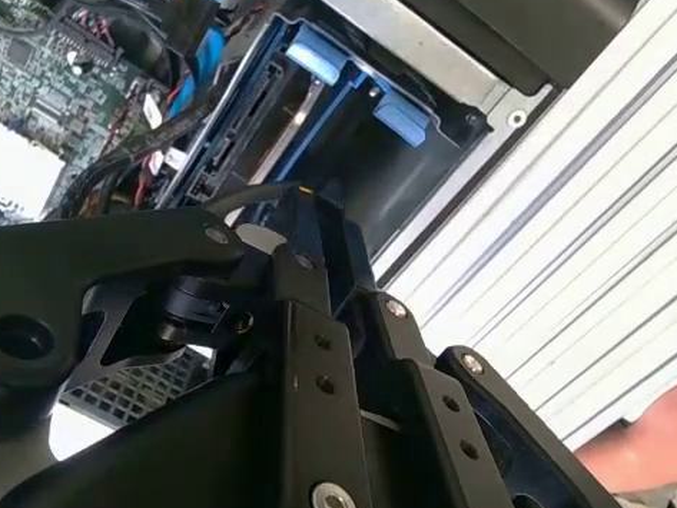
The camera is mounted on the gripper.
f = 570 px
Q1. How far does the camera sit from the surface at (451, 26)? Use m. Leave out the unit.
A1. 0.144

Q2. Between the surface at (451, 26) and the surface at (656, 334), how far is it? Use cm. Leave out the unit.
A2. 33.0

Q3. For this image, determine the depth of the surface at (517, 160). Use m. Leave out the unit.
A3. 0.335

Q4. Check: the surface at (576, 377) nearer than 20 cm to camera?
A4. no

